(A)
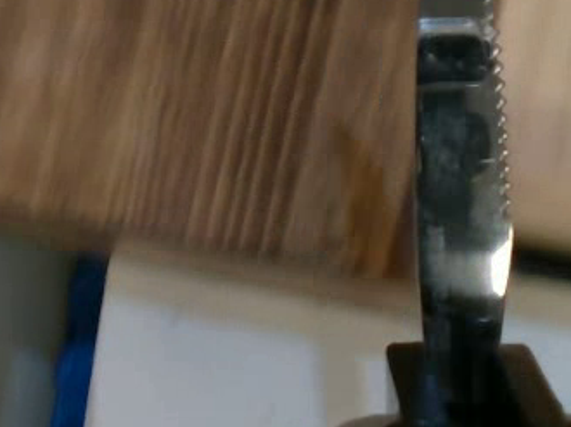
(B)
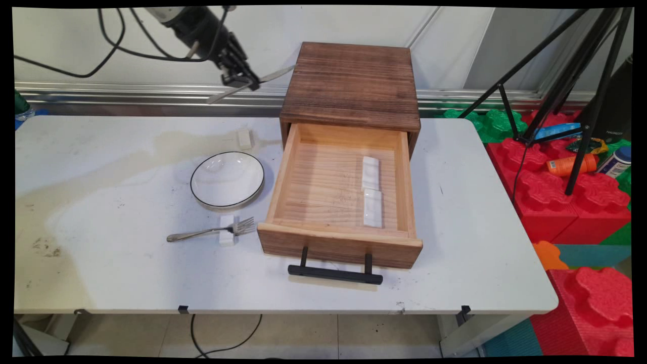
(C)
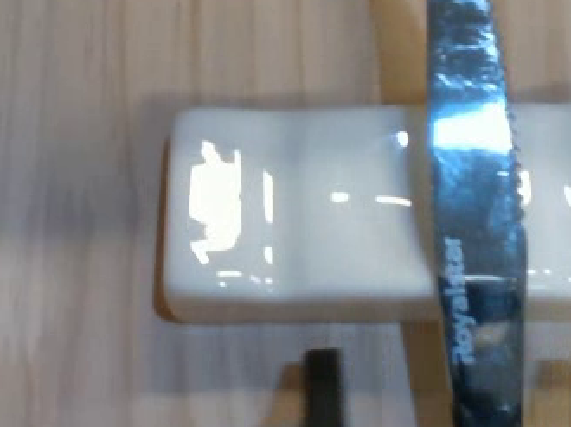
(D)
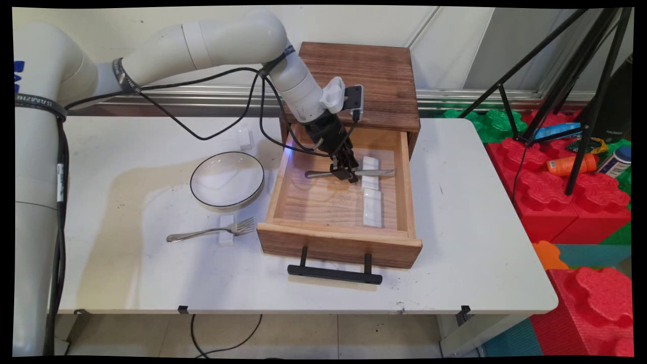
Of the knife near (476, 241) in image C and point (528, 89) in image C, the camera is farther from point (528, 89) in image C.
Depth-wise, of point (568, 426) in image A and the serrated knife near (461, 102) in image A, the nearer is point (568, 426) in image A.
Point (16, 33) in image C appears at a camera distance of 24.0 centimeters.
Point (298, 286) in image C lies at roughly 20.4 centimeters from the camera.
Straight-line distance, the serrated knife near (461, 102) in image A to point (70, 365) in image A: 56.0 centimeters.
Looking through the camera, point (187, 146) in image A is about 35.6 centimeters away.
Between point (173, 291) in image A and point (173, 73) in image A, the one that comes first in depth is point (173, 73) in image A.
